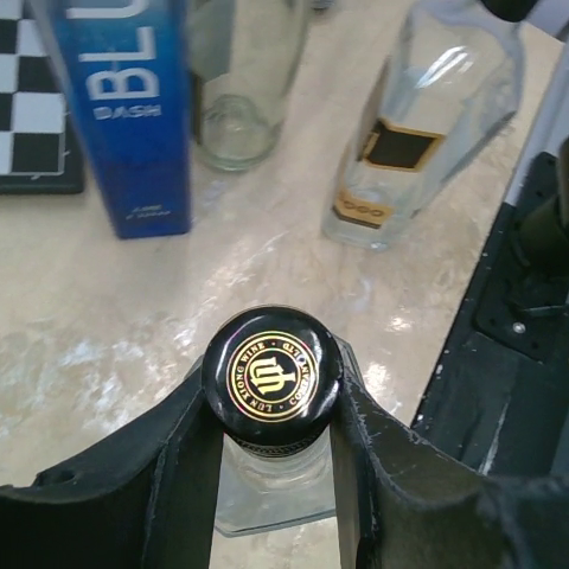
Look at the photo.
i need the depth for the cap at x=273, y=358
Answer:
About 0.112 meters
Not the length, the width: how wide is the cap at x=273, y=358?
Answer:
About 0.031 meters
